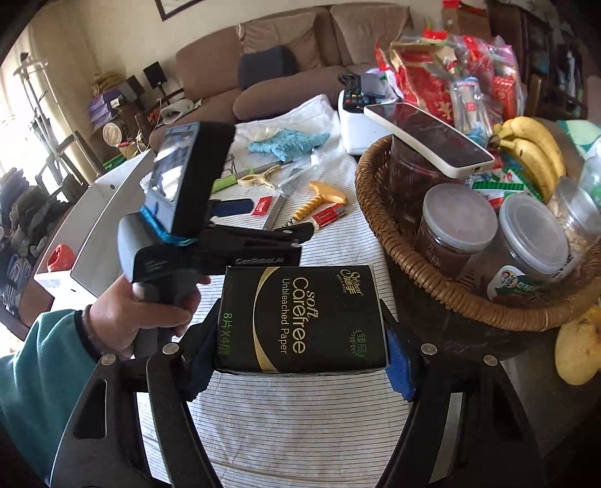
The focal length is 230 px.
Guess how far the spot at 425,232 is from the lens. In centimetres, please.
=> 19.1
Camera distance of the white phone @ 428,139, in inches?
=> 7.5
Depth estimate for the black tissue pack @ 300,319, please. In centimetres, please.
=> 9.2
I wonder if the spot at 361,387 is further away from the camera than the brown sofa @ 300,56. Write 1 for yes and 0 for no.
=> 0
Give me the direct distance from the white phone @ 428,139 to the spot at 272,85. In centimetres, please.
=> 115.1
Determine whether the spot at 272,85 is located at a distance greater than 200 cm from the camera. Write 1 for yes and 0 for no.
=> 0
